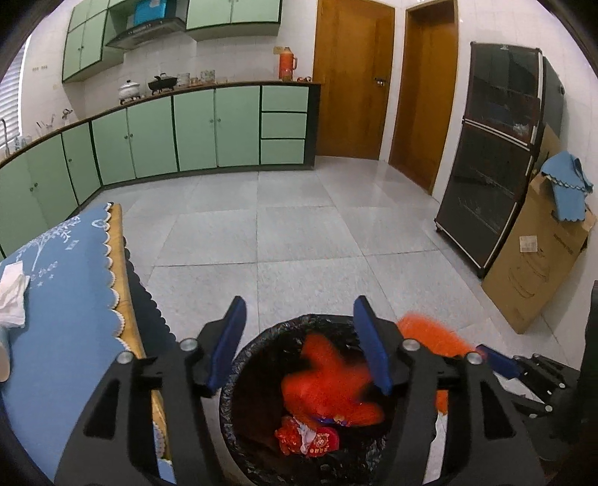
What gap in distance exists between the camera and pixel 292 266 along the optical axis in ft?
3.218

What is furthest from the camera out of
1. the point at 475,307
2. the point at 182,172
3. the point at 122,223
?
the point at 182,172

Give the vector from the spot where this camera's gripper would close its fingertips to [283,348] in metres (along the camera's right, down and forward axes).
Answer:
(-0.031, 0.155, 0.260)

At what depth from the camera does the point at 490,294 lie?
84.8 cm

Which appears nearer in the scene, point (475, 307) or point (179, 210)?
point (475, 307)

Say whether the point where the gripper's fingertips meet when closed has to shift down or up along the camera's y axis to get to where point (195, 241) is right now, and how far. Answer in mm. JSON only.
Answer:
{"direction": "up", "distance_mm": 52}

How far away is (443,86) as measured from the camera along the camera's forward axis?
4.772 ft

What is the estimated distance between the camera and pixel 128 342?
14.2cm

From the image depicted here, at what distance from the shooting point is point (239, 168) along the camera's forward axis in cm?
187.2

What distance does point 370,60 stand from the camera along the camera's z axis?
71.92 inches

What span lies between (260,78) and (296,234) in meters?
1.786

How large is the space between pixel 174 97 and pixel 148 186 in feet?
2.627

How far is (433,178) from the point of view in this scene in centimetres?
177.2

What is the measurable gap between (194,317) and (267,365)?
47.6 cm

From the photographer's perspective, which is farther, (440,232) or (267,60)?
(267,60)

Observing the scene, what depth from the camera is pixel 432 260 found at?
1.065 meters

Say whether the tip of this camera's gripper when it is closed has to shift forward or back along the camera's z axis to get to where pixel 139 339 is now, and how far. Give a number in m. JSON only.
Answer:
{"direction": "forward", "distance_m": 0.027}

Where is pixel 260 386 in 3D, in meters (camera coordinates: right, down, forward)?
(-0.074, 0.262, 0.365)

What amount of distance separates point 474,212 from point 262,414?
1.274m

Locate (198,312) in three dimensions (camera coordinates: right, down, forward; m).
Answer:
(-0.369, 0.242, 0.747)

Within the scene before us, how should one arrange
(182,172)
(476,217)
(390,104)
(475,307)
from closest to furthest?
(475,307) < (476,217) < (182,172) < (390,104)

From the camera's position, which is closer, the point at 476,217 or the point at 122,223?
the point at 122,223

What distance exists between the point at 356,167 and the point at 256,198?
1.219 metres

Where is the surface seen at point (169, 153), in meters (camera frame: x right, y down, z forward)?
(-1.137, -0.800, 1.651)

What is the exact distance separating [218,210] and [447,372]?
4.644 ft

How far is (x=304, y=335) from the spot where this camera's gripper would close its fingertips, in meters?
0.297

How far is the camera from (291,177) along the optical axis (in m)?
1.827
